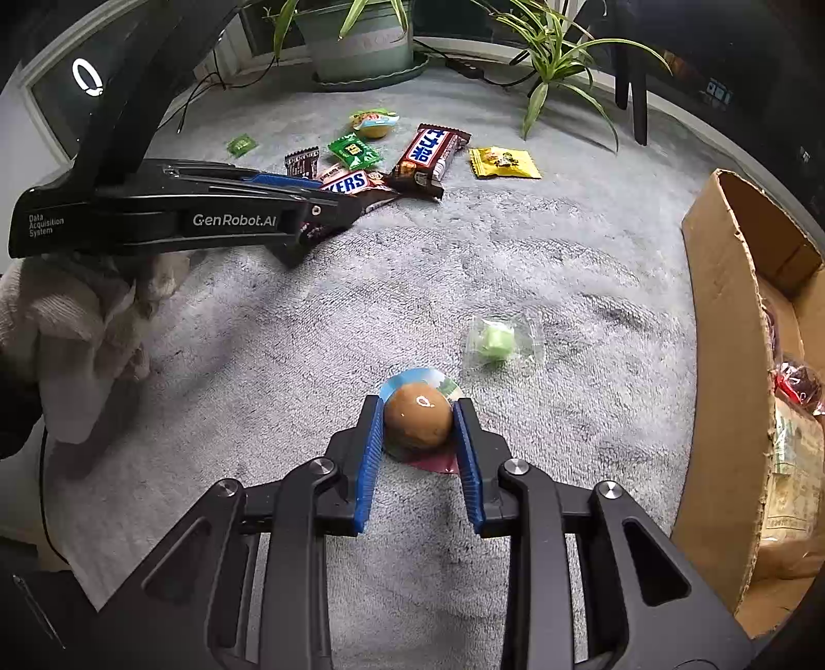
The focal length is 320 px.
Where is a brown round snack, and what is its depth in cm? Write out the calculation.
Pixel: (416, 413)
Edge pixels: (415, 448), (420, 382)
Span in the image = √((420 − 415)² + (448 − 382)²) = 66 px
True span ≈ 2.6 cm
Depth = focal length × true span ÷ span in the image = 320 × 2.6 ÷ 66 = 12.6 cm
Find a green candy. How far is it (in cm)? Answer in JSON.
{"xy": [356, 154], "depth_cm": 20.9}
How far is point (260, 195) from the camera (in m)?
0.098
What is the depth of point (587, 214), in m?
0.176
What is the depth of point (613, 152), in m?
0.210
